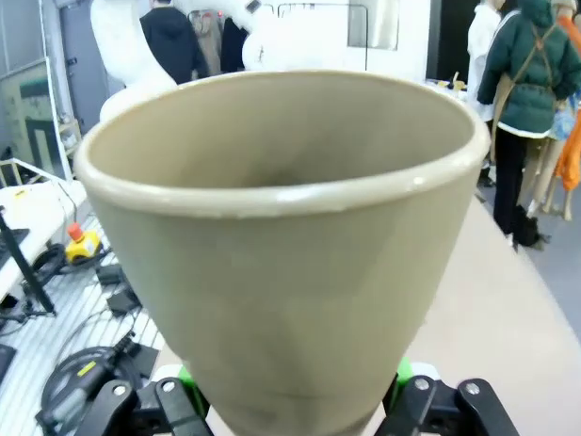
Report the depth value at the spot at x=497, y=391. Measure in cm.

Approx. 32.9 cm.

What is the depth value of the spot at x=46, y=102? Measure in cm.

Approx. 69.3 cm.

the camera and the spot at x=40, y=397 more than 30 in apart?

No.

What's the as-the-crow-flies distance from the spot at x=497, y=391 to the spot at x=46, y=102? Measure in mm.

Approx. 1090 mm.

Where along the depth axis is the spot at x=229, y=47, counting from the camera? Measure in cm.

Approx. 341.1 cm.

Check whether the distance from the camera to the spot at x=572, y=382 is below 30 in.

Yes.

